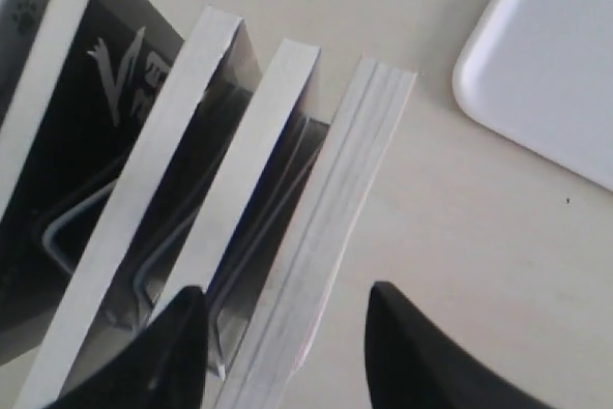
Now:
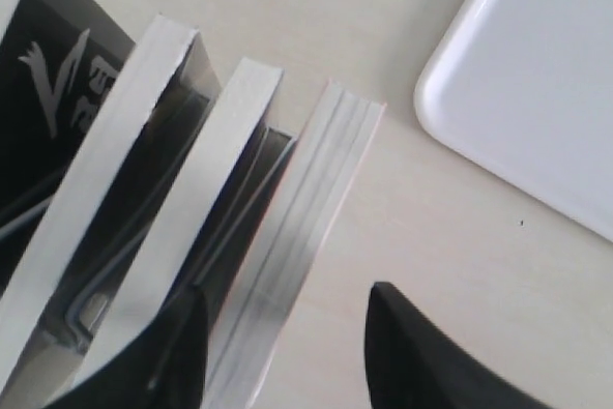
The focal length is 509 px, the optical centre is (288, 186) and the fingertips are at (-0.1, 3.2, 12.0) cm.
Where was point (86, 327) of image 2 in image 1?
[151, 299]
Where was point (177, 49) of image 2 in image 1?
[225, 34]
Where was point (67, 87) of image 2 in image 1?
[127, 80]
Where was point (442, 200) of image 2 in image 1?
[484, 181]
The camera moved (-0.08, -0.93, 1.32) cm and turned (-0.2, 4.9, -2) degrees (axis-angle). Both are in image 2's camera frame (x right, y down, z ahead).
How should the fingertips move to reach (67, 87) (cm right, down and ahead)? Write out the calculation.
In image 1: (127, 80)
Lens distortion: small
Corrected for the turn = (127, 80) rotated by (0.2, -4.9, 2) degrees = (82, 68)
Parallax in y = 68 - 87 = -19 px
Pixels from centre = 68 - 186 = -118 px
Depth = (focal length * move down - pixels from centre * move ahead) / parallax = (509 * (-0.93) - (-118) * 1.32) / (-19) = (-473.37 - (-155.76)) / (-19) = -317.61 / (-19) = 16.7 cm
Right of the camera = (x - centre x) * depth / focal length = (67 - 288) * 16.7 / 509 = -7.3 cm
Down from the camera = (y - centre y) * depth / focal length = (87 - 186) * 16.7 / 509 = -3.2 cm
From the fingertips = (right, down, depth) - fingertips = (-7.3, -3.2, 16.7) - (-0.1, 3.2, 12.0) = (-7.2, -6.4, 4.7) cm
If I closed now, would that point be between the fingertips? no
